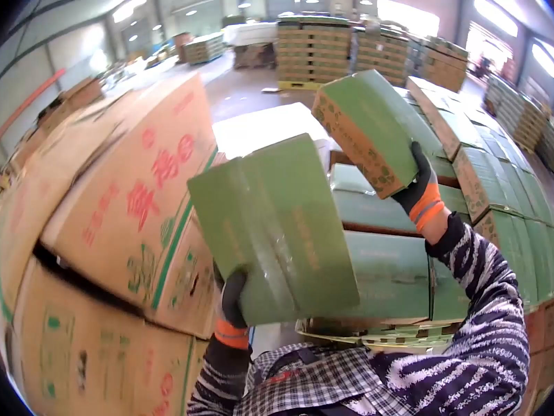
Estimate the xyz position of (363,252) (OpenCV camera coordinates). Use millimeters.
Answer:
(178, 94, 410)

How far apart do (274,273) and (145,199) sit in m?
0.30

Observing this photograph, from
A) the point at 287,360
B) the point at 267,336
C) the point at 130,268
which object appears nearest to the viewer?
the point at 130,268

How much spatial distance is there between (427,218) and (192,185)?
0.38 meters

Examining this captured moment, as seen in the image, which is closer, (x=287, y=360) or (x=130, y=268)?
(x=130, y=268)

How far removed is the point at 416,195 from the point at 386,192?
0.06m

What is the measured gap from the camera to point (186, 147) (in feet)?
1.73

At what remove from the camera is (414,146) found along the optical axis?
1.085ft

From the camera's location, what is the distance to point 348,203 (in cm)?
50.3

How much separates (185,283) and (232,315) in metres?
0.31

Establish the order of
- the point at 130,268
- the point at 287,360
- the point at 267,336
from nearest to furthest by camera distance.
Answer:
the point at 130,268, the point at 287,360, the point at 267,336

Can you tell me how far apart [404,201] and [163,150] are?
534 millimetres

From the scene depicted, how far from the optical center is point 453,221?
0.867 feet

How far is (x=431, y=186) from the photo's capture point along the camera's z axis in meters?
0.30

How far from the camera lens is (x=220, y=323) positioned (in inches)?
11.95

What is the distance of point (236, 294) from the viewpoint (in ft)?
0.98

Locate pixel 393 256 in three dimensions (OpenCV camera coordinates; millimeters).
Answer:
(253, 107, 406)

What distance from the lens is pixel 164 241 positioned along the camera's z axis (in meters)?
0.45

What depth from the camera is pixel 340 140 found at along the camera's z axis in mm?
407

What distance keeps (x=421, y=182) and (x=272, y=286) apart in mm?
316

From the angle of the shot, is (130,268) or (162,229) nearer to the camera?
(130,268)

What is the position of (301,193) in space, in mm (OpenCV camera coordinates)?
(29, -18, 254)
